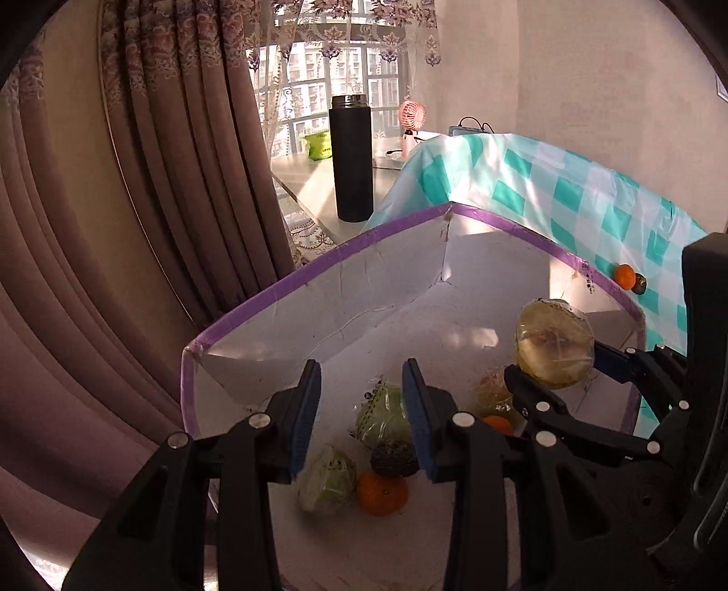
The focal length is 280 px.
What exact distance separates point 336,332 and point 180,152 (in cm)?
55.5

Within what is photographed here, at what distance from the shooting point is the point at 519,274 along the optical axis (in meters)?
0.27

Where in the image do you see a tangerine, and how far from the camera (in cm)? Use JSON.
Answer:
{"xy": [381, 493], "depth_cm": 16.9}

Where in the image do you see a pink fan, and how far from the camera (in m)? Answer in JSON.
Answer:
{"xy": [412, 114], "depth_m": 0.651}

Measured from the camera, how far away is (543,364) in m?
0.14

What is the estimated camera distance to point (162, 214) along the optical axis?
0.54 m

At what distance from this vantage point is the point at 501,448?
2.56 inches

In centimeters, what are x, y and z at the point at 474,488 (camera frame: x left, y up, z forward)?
(-2.5, -4.3, 4.9)

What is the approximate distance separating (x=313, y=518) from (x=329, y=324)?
0.19 meters

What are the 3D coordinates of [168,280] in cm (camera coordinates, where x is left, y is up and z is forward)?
(53.9, 5.0, 63.9)

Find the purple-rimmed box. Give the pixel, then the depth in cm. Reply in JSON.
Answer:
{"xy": [319, 268], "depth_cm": 23.5}

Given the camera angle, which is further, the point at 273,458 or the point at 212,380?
the point at 212,380

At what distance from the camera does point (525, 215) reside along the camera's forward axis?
0.36 meters

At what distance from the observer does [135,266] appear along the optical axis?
1.442 ft

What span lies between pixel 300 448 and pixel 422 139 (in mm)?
842

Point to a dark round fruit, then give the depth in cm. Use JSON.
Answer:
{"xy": [394, 459], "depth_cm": 17.6}

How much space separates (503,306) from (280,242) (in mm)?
653

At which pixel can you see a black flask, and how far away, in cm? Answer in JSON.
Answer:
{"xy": [351, 159], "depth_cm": 40.2}

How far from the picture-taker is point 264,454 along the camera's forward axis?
6.1 cm

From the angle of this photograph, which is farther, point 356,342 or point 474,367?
point 356,342

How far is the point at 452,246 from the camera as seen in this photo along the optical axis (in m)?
0.32
